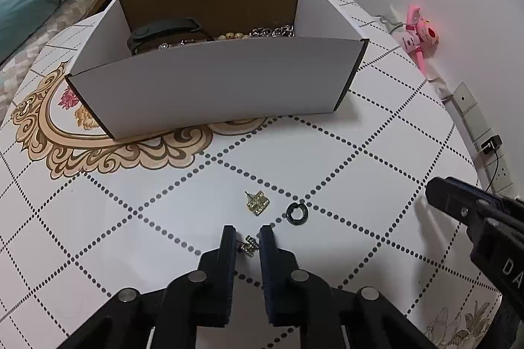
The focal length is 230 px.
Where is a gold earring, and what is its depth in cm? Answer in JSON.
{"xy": [257, 203], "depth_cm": 13.8}
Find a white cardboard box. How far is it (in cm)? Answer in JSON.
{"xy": [214, 86], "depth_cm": 12.8}
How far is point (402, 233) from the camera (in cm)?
12.8
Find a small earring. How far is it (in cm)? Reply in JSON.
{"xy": [249, 246], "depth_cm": 12.7}
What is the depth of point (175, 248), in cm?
12.6
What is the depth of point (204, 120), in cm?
15.6
